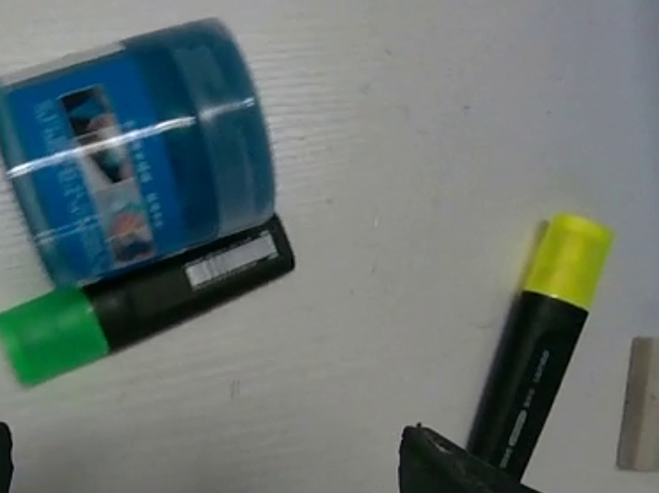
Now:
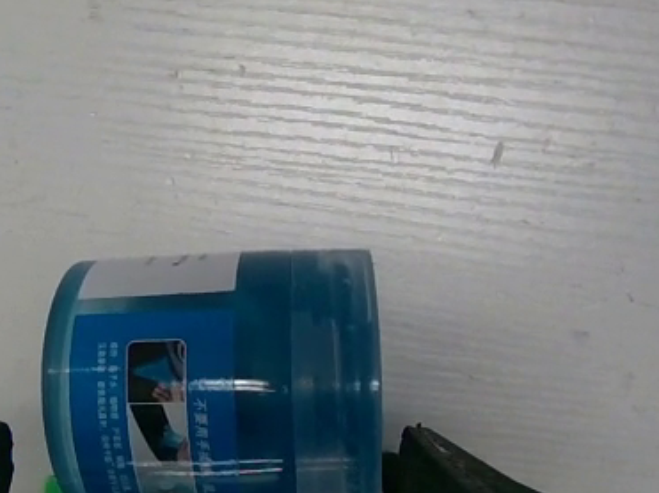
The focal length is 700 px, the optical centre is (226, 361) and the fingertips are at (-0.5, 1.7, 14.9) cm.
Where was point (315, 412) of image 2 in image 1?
[219, 133]
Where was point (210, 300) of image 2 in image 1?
[113, 61]
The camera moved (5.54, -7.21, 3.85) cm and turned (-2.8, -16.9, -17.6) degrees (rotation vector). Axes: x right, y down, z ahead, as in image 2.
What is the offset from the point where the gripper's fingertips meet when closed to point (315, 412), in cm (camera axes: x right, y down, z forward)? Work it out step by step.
Same point in image 1: (219, 133)
Lens distortion: small
With the camera's turn undone = (219, 133) rotated by (2.8, 16.9, 17.6) degrees = (512, 123)
Shift in y = 123 - 412 = -289 px
Pixels from centre = 123 - 361 = -238 px
Depth = (focal length × move down - pixels from centre × move ahead) / shift = (700 × (-7.21) - (-238) × 3.85) / (-289) = (-5047 - (-916.3)) / (-289) = -4130.7 / (-289) = 14.3 cm
Right of the camera = (x - centre x) × depth / focal length = (315 - 226) × 14.3 / 700 = 1.8 cm
Down from the camera = (y - centre y) × depth / focal length = (412 - 361) × 14.3 / 700 = 1.0 cm
Offset = (right, down, depth) - fingertips = (1.8, 1.0, 14.3) - (-0.5, 1.7, 14.9) = (2.3, -0.7, -0.6) cm
Between the fingers? maybe
